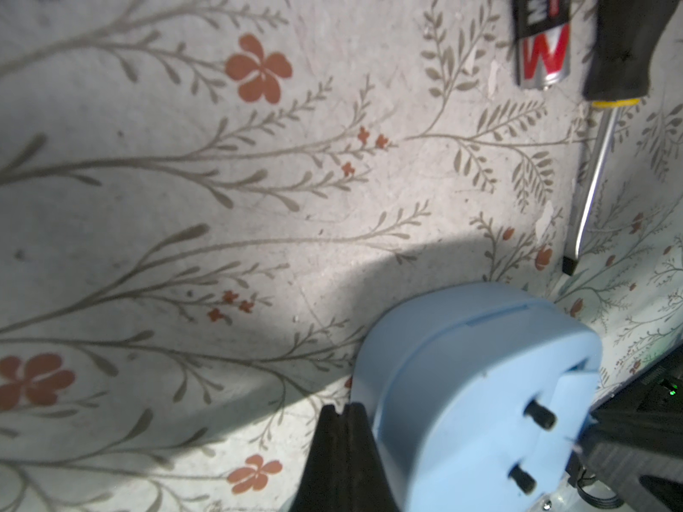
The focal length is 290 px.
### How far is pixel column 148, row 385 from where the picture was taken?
It's about 7.7 cm away.

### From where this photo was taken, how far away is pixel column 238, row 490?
Estimated at 10.2 cm.

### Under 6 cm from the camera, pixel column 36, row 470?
no

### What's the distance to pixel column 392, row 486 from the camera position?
I'd estimate 8.0 cm.

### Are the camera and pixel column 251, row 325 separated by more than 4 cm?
yes

